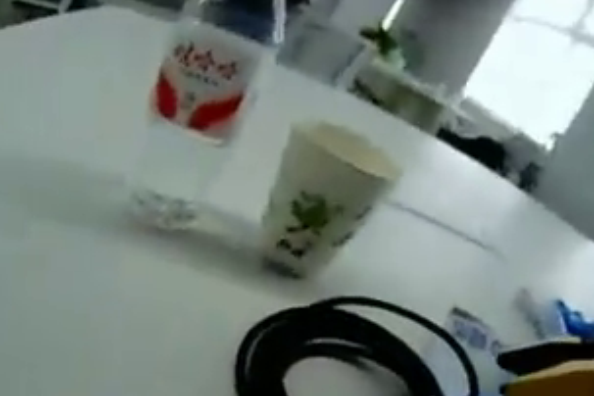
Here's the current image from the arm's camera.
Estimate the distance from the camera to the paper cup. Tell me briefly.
About 22 cm.
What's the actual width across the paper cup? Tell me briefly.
Best guess: 5 cm.
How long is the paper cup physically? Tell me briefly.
I'd guess 10 cm.
